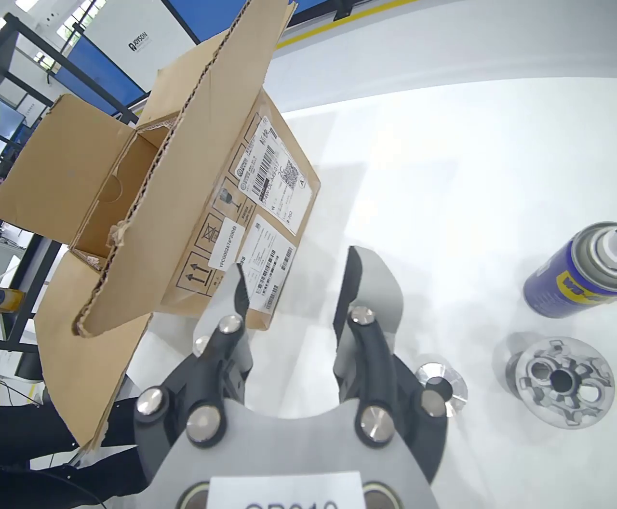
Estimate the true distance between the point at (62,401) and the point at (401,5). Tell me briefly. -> Roughly 2470 mm.
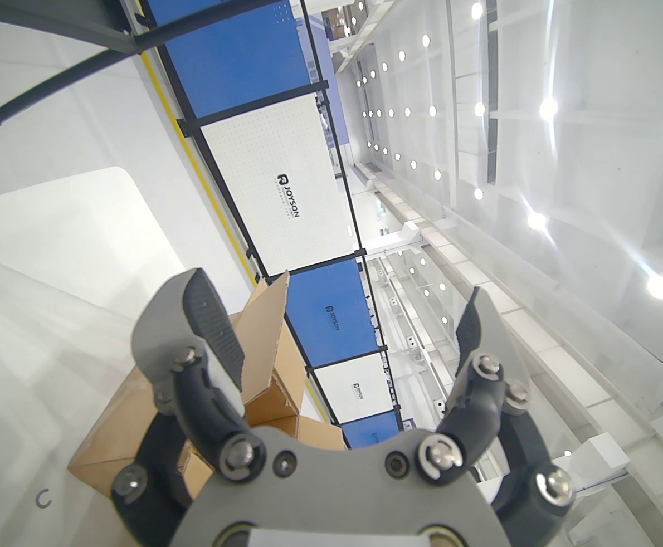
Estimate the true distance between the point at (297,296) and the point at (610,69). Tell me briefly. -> Roughly 7902 mm.
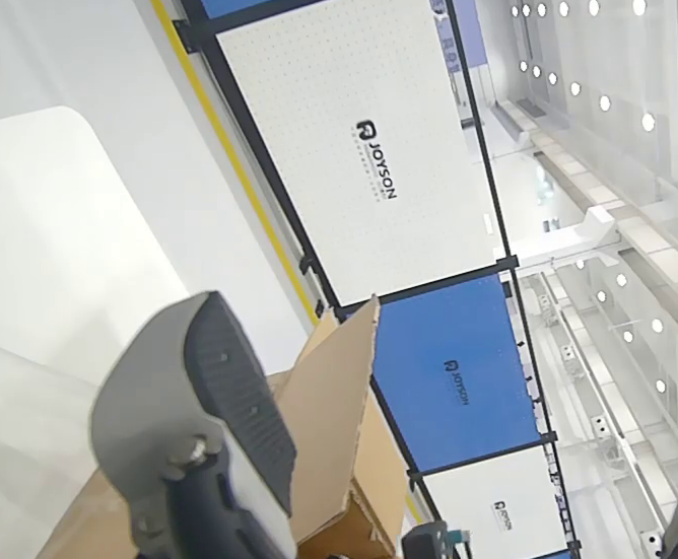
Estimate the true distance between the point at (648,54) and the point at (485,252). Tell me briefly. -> Roughly 9843 mm.
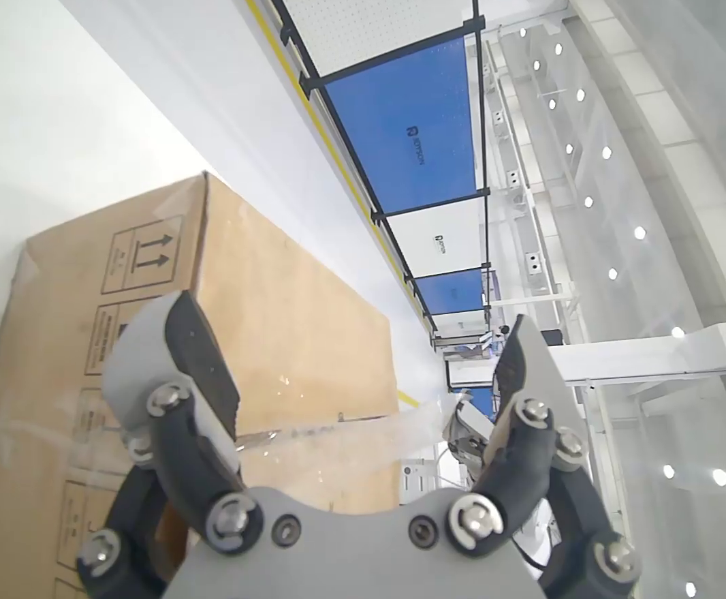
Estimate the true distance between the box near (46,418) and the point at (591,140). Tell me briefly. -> Roughly 8773 mm.
